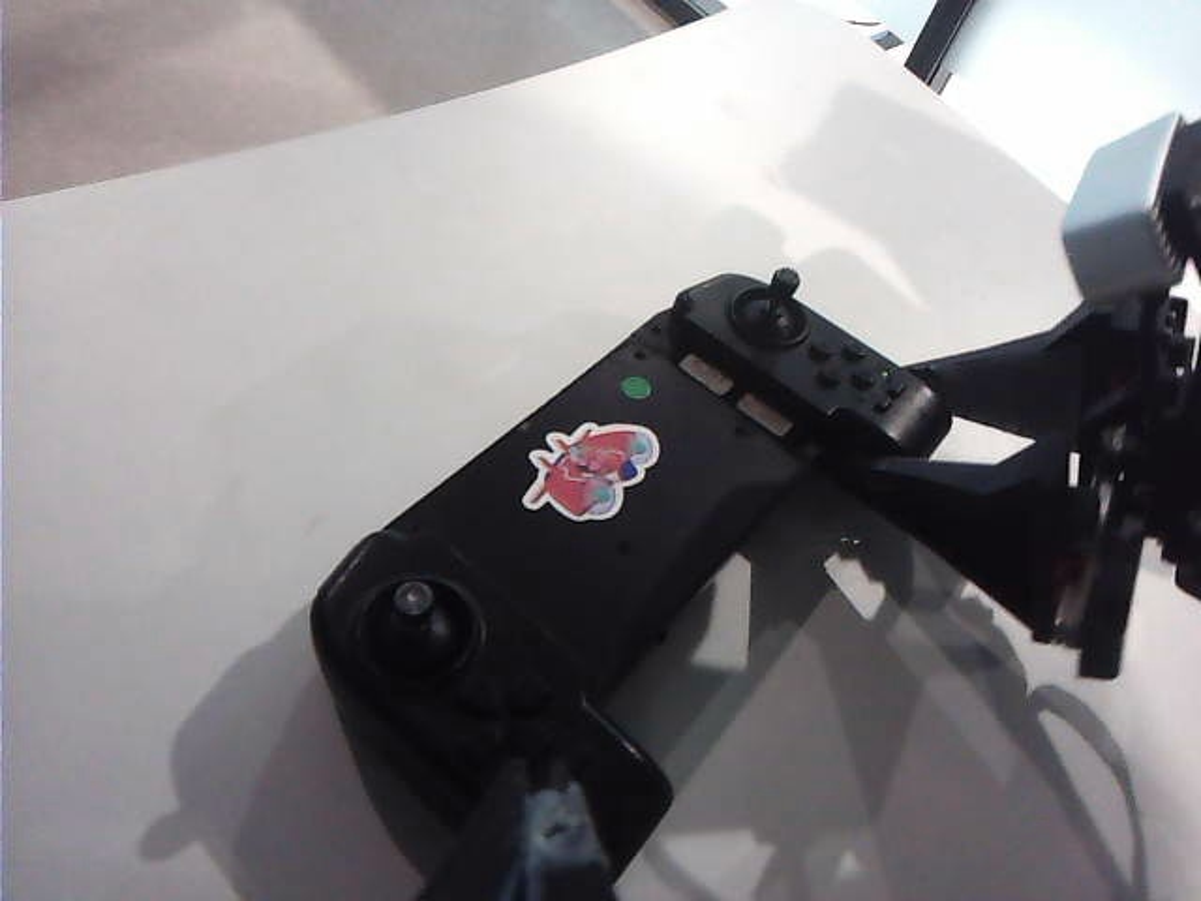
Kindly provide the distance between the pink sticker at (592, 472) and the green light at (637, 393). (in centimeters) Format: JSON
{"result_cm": 3.9}

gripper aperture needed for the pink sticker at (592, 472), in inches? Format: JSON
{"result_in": 1.4}

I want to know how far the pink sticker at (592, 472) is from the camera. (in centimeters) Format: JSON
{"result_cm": 27.1}

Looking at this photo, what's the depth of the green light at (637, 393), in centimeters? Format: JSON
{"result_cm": 29.4}

